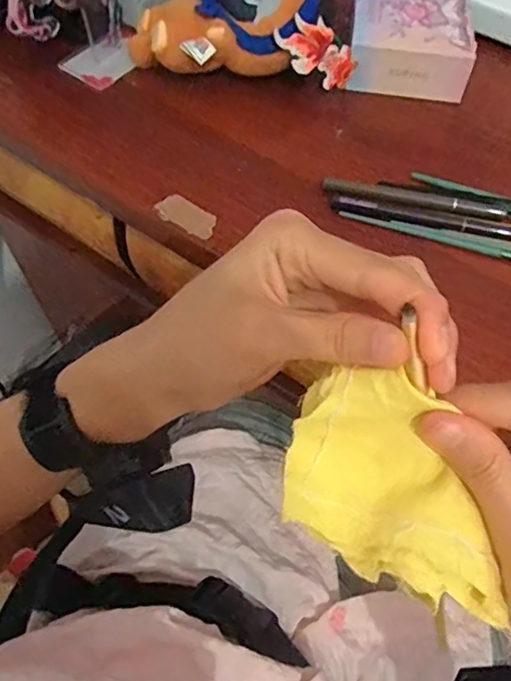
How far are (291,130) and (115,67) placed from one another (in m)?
0.146

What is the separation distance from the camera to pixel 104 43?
459 mm

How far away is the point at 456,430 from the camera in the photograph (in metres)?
0.180

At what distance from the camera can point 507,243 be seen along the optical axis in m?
0.369

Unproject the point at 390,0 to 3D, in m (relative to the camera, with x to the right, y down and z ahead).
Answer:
(0.109, -0.275, 0.452)

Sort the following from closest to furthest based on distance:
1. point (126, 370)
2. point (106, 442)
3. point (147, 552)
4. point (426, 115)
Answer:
point (126, 370) < point (106, 442) < point (147, 552) < point (426, 115)

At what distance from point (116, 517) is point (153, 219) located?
7.75 inches

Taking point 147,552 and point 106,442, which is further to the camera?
point 147,552

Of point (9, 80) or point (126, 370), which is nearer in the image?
point (126, 370)

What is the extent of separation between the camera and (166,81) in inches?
17.98

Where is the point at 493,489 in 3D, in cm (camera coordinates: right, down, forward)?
(7.8, 4.9, 18.1)

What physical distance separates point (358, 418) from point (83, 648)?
0.254 meters

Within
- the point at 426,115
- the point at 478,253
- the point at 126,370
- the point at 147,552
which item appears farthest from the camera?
the point at 426,115

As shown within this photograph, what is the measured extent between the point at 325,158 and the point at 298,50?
0.086 m

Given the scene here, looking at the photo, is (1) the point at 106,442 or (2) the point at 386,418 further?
(1) the point at 106,442

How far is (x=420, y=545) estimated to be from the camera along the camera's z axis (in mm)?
176

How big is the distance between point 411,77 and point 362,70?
0.039 meters

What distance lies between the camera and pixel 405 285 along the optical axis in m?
0.179

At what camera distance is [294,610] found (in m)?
0.390

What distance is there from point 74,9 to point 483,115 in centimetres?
33.4

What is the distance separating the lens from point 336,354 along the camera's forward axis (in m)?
0.196

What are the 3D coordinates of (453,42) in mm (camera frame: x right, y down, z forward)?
(150, -226, 421)

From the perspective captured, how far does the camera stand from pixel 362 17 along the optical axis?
438mm
